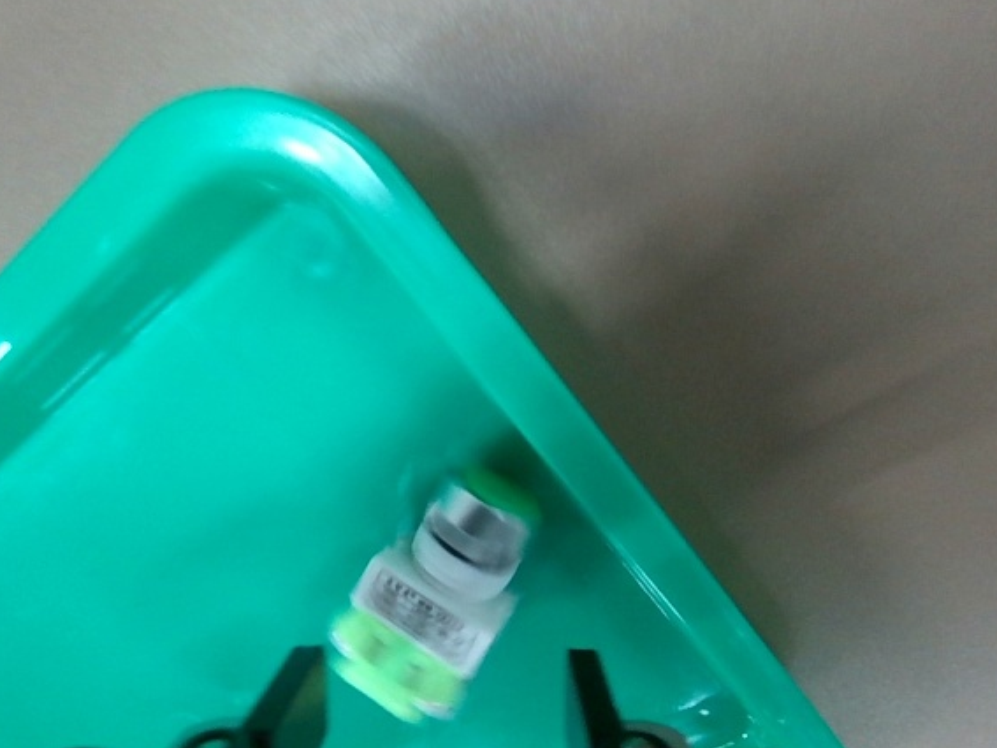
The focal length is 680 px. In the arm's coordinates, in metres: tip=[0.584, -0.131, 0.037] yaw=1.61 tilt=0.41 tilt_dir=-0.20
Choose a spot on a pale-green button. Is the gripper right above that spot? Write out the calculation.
Pale-green button: pixel (438, 602)
Spot straight below the gripper: (455, 625)
Offset right in the picture: about -0.004 m
Offset up in the picture: about 0.005 m
Picture right, in the arm's axes = (cos(yaw), sin(yaw)) = (cos(1.61), sin(1.61)) = (-0.039, 0.999)
Picture up, in the arm's axes = (-sin(yaw), cos(yaw)) = (-0.999, -0.039)
Move = offset right * picture right + offset up * picture up = -0.004 * (-0.039, 0.999) + 0.005 * (-0.999, -0.039) = (-0.005, -0.004) m
New position = tip + move = (0.584, -0.131) + (-0.005, -0.004) = (0.579, -0.135) m
Length of the move = sqrt((-0.005)^2 + (-0.004)^2) = 0.006 m
Lined up (within 0.02 m)? 0.006 < 0.02, so yes
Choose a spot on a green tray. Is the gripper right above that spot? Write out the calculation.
Green tray: pixel (132, 437)
Spot straight below the gripper: (455, 625)
Offset right in the picture: about -0.092 m
Offset up in the picture: about 0.042 m
Picture right, in the arm's axes = (cos(yaw), sin(yaw)) = (cos(1.61), sin(1.61)) = (-0.039, 0.999)
Picture up, in the arm's axes = (-sin(yaw), cos(yaw)) = (-0.999, -0.039)
Move = offset right * picture right + offset up * picture up = -0.092 * (-0.039, 0.999) + 0.042 * (-0.999, -0.039) = (-0.038, -0.094) m
New position = tip + move = (0.584, -0.131) + (-0.038, -0.094) = (0.546, -0.225) m
Length of the move = sqrt((-0.038)^2 + (-0.094)^2) = 0.101 m
Lined up (within 0.02 m)? 0.101 >= 0.02, so no
